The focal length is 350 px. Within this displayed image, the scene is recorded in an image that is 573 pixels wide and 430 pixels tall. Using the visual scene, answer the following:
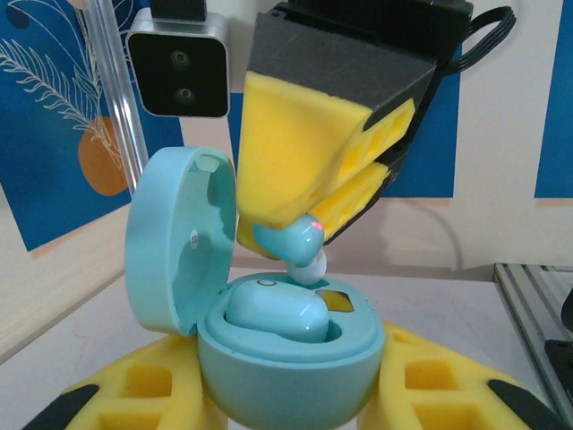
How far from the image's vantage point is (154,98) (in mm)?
163

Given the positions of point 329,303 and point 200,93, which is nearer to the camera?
point 329,303

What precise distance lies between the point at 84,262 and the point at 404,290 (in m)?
0.593

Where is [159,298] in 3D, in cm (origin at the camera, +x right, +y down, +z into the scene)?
(-2.2, 1.5, 6.1)

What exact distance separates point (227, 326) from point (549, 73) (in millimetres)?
640

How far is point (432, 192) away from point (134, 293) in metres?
0.633

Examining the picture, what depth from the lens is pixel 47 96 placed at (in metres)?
0.601

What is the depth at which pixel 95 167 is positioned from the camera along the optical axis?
69.8cm

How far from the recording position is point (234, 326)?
0.223ft

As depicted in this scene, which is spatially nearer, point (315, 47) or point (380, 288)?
point (315, 47)

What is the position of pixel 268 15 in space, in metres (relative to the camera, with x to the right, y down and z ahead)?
(-0.006, -0.061, 0.108)

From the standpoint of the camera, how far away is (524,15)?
1.643 feet

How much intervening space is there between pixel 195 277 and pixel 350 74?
0.217ft

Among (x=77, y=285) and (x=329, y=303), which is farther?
(x=77, y=285)

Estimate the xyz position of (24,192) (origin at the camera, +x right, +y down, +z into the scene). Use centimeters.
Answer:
(-42.6, -3.4, 56.5)

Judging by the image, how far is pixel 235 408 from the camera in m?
0.063

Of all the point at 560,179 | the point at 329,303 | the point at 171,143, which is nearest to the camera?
the point at 329,303

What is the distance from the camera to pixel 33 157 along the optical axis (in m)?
0.579

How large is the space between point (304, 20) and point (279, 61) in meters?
0.039

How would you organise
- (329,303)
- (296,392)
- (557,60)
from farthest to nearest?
(557,60), (329,303), (296,392)

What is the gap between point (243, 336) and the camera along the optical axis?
64mm

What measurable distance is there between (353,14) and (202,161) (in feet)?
0.257

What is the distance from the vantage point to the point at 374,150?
10.6cm
